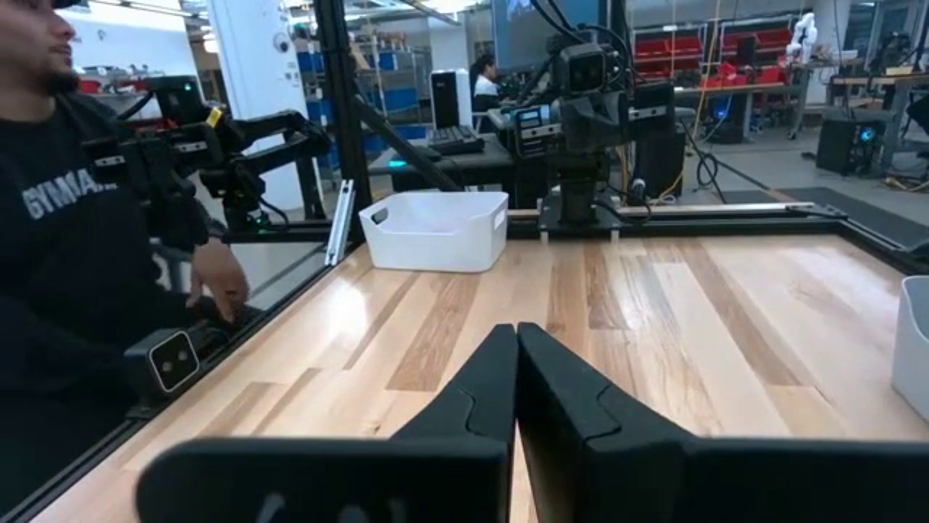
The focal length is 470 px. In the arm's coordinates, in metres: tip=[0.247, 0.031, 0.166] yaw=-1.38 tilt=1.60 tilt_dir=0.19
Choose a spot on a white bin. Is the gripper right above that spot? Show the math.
White bin: pixel (907, 356)
Spot straight below the gripper: below the picture
Error right in the picture ≈ 0.296 m
Error up in the picture ≈ 0.205 m
Picture right, in the arm's axes = (cos(yaw), sin(yaw)) = (cos(-1.38), sin(-1.38)) = (0.190, -0.982)
Picture up, in the arm's axes = (-sin(yaw), cos(yaw)) = (0.982, 0.190)
Move = error right × picture right + error up × picture up = 0.296 × (0.190, -0.982) + 0.205 × (0.982, 0.190) = (0.258, -0.252) m
New position = tip + move = (0.247, 0.031) + (0.258, -0.252) = (0.505, -0.221) m
Distance to move = √(0.258² + (-0.252)²) = 0.361 m
Lined up (within 0.02 m)? 0.361 ≥ 0.02, so no
